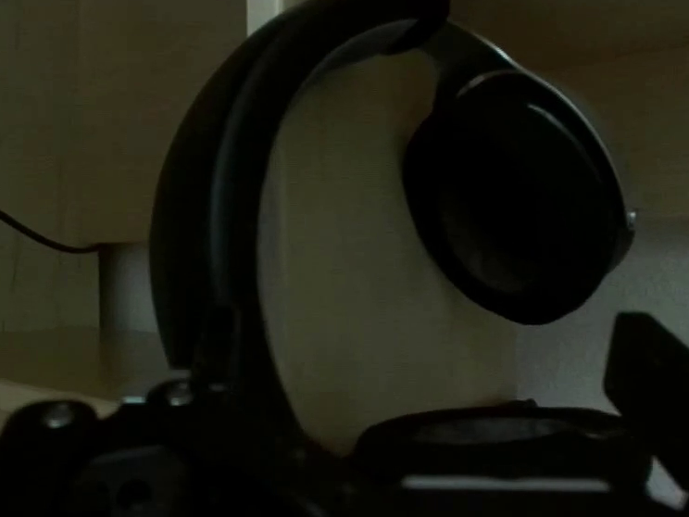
1. Work out how far the black over-ear headset @ (221,150) is from the camera's viewpoint. A rough figure will do.
Around 17 cm.
2. How much distance separates the camera from the point at (127,55)? A rough figure will do.
It's roughly 65 cm from the lens.
3. Please report the distance between the lens and the point at (84,287). A rough figure will do.
About 70 cm from the camera.
4. Could you estimate how far the point at (216,263) is from the camera? A rough figure will do.
Looks like 17 cm.
5. If I'm looking through this camera, how far away is the point at (227,265)? A rough figure will do.
The depth is 17 cm.
6. Could you check which is nearer to the camera, the point at (369,72) or the point at (161,460)?
It looks like the point at (161,460) is nearer.
7. What's the 3D distance the point at (227,265) to the black over-ear headset @ (221,150)? A rough figure will do.
Looks like 3 cm.
8. In this picture, how far from the camera is the point at (17,72)? A rough figure will do.
The point at (17,72) sits about 64 cm away.
